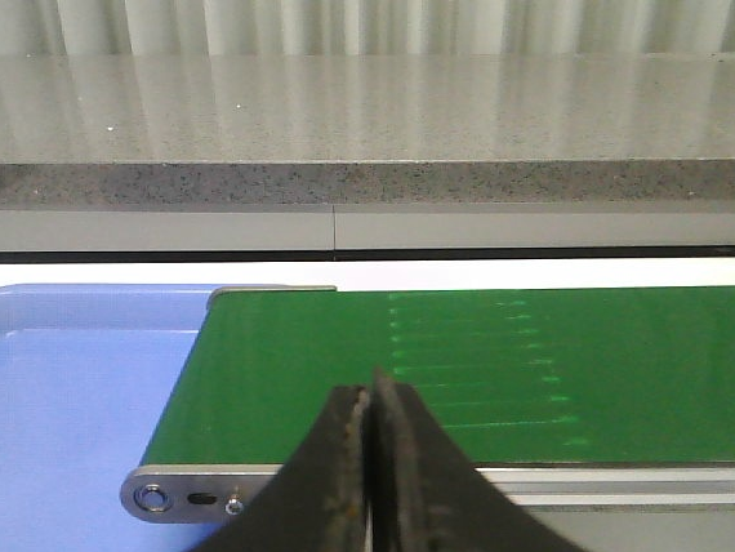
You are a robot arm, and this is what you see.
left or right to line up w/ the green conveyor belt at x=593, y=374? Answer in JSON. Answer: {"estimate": "right"}
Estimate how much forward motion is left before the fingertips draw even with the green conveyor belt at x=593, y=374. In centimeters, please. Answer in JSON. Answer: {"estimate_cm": 17.6}
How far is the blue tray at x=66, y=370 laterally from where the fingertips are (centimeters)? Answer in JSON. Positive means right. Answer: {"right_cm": -19.6}
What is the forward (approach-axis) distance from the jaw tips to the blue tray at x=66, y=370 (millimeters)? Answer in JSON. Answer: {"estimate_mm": 286}
